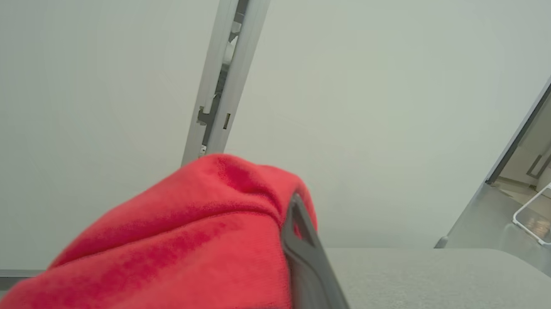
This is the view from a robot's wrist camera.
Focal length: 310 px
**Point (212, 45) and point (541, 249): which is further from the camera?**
point (541, 249)

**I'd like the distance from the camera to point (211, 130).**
about 65.0 centimetres

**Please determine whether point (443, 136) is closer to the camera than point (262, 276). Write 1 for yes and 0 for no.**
0

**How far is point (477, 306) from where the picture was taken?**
about 51.9 centimetres

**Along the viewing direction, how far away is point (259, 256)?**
about 7.6 centimetres

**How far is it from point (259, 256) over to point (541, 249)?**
about 313.8 centimetres

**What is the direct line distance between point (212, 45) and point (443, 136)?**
about 71.4 centimetres

